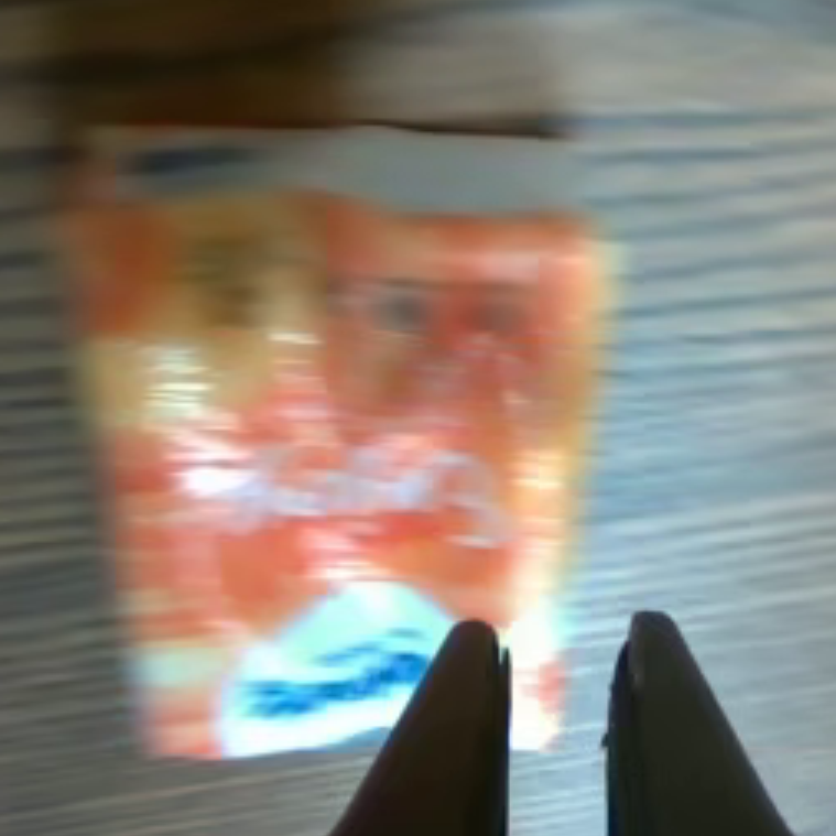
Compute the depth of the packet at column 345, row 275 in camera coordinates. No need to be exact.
Looks like 0.12 m.
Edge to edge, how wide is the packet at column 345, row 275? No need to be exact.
0.06 m or so.
